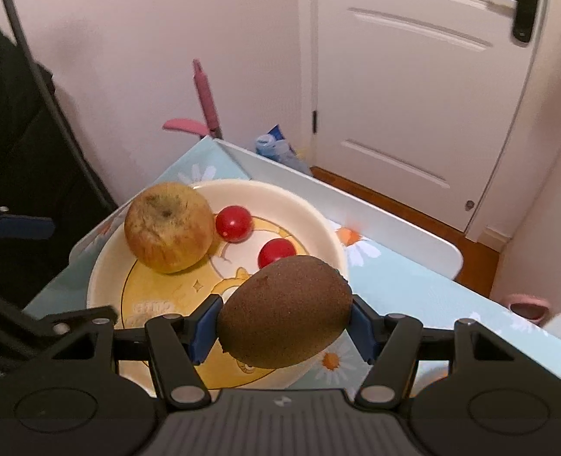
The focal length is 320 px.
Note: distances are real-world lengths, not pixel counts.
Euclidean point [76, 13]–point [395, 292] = 0.740 m
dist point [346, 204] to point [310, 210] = 0.034 m
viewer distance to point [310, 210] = 0.266 m
